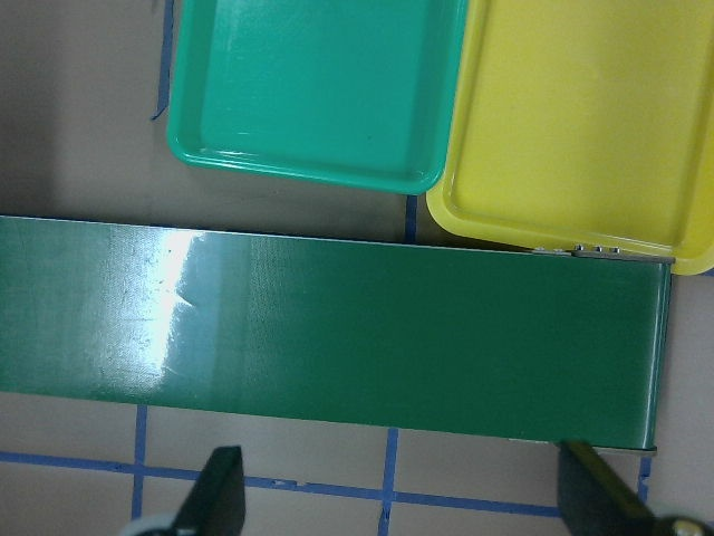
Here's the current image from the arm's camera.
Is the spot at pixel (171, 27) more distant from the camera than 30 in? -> No.
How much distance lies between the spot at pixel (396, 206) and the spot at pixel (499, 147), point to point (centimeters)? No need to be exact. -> 11 cm.
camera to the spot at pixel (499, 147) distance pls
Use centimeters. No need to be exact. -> 47 cm.
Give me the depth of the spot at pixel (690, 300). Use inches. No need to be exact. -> 19 in.
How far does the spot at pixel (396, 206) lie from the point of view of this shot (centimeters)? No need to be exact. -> 48 cm.
